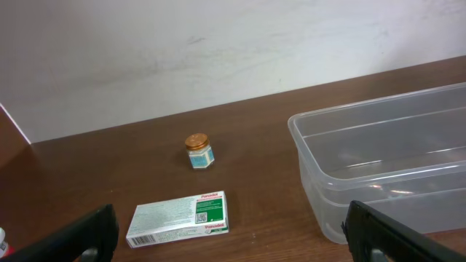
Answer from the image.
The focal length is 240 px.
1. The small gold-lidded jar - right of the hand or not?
no
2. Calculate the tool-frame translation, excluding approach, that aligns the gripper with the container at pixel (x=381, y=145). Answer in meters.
right: 0.204m / down: 0.088m
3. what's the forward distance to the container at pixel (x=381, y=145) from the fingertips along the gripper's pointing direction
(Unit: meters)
0.212m
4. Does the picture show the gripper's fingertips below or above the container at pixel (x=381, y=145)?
below
